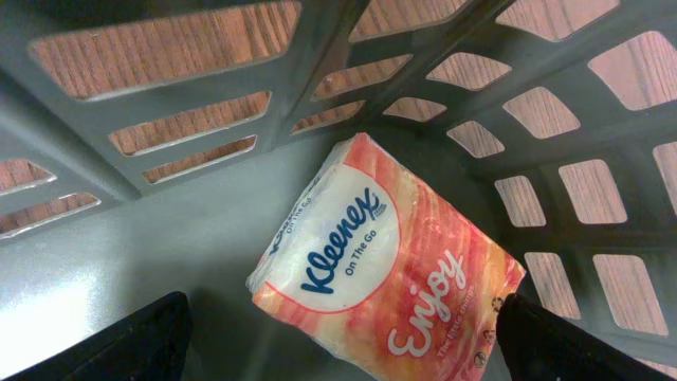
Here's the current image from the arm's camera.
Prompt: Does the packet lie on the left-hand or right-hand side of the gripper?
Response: right

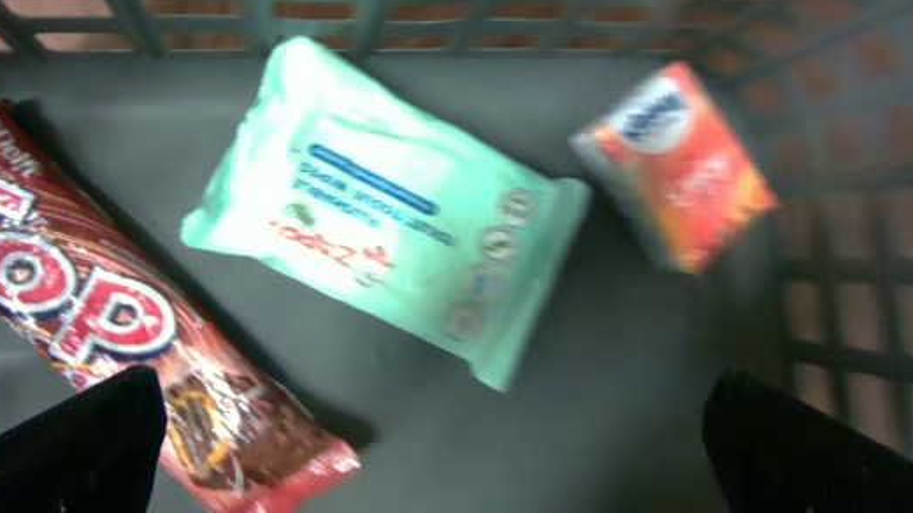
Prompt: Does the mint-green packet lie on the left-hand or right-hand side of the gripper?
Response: left

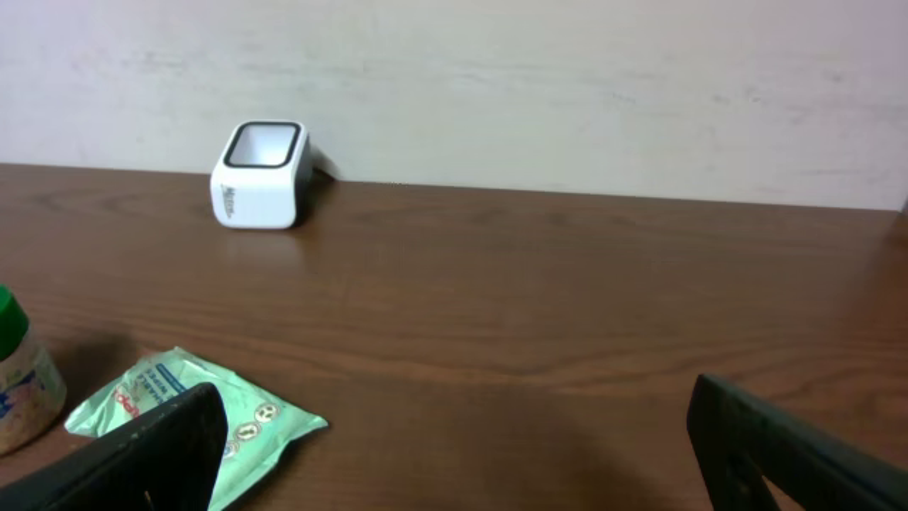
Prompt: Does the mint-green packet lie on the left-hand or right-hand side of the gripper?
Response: left

